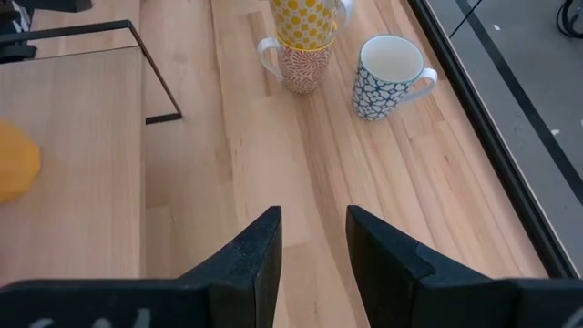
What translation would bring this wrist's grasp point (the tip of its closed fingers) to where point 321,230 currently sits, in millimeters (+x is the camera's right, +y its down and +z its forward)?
(32, 68, 297)

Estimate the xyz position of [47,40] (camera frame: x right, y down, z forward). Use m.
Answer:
(-0.438, -0.230, 0.533)

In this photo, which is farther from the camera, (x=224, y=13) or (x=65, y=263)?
(x=224, y=13)

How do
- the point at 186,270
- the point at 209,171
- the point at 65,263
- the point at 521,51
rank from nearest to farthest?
the point at 65,263
the point at 186,270
the point at 209,171
the point at 521,51

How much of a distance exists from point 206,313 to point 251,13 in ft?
2.058

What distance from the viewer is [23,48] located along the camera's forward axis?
0.503m

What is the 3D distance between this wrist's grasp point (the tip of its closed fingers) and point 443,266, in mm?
51

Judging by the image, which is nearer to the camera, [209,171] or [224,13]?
[209,171]

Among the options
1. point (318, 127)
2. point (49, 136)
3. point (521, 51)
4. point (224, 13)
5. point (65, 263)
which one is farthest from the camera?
point (521, 51)

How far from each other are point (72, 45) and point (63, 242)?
0.448 meters

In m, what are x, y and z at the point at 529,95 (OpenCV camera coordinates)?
(1.306, -0.395, 1.605)

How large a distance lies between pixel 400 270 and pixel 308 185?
367 millimetres

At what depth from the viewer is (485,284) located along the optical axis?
42 mm

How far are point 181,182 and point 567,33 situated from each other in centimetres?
244.4

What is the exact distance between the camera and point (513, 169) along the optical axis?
0.433 meters

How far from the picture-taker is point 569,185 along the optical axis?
138.9cm

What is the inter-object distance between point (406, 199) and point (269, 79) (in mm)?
294

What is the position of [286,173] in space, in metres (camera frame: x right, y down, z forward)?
(-0.005, 0.009, 0.439)

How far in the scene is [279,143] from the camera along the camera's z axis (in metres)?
0.458

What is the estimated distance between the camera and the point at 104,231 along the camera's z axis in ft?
0.822

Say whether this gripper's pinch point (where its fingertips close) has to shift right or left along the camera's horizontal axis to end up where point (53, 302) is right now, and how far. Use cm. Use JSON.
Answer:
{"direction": "left", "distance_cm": 3.9}

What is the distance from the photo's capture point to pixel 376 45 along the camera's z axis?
1.349 ft

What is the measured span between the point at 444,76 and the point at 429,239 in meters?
0.293

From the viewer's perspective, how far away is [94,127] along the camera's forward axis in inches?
11.56

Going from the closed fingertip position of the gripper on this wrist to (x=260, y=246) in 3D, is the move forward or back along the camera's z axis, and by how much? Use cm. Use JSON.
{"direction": "back", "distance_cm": 3.6}

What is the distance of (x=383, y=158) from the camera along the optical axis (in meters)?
0.453

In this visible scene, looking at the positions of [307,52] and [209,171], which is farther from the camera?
[209,171]
